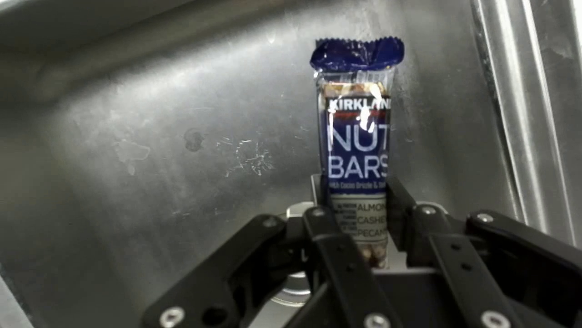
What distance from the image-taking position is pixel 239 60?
0.32 m

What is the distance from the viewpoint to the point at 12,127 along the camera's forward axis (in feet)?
0.93

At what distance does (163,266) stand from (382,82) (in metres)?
0.33

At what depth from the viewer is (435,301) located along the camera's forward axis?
84 mm

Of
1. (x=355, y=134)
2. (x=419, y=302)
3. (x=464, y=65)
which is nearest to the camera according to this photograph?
(x=419, y=302)

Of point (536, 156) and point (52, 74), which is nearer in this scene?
point (536, 156)

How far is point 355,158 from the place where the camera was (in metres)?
0.15

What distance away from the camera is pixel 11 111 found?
28.4cm

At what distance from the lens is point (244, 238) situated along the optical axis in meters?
0.11

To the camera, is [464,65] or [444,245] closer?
[444,245]

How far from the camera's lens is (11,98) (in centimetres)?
28.4

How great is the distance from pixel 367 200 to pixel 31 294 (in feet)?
0.87

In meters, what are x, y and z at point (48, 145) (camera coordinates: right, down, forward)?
(-0.234, -0.014, 0.317)

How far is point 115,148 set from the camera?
0.34 meters

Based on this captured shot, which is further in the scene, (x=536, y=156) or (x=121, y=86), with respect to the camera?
(x=121, y=86)

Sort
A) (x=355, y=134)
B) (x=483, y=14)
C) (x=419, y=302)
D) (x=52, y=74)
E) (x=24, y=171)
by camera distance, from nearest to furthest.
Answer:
(x=419, y=302)
(x=355, y=134)
(x=483, y=14)
(x=24, y=171)
(x=52, y=74)

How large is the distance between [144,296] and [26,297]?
0.14 meters

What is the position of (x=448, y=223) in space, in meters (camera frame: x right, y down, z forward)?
(0.054, 0.022, 0.117)

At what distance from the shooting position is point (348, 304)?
7.4cm

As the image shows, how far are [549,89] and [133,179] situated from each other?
361mm

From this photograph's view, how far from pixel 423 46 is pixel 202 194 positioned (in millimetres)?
256

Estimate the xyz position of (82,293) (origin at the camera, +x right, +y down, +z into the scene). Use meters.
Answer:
(-0.191, 0.120, 0.300)

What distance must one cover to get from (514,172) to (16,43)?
0.37 metres
